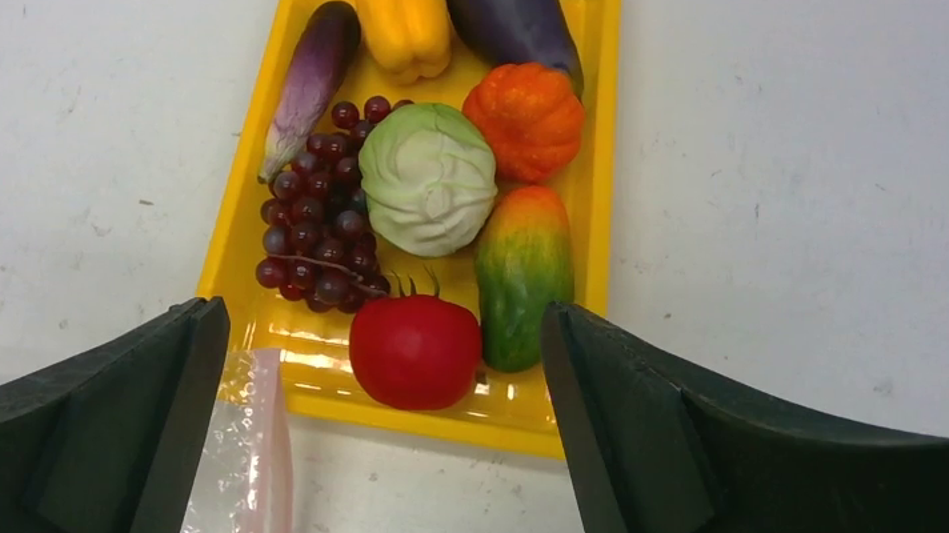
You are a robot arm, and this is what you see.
### In a left-right mirrored copy of the photo, which side of the dark eggplant seen at (504, 8) is the slim purple eggplant seen at (328, 44) on, left or right? Format: JSON
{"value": "right"}

### Looking at the front of a transparency of this image, is the slim purple eggplant seen at (328, 44) on the left or right of the dark eggplant seen at (504, 8)? Format: JSON
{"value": "left"}

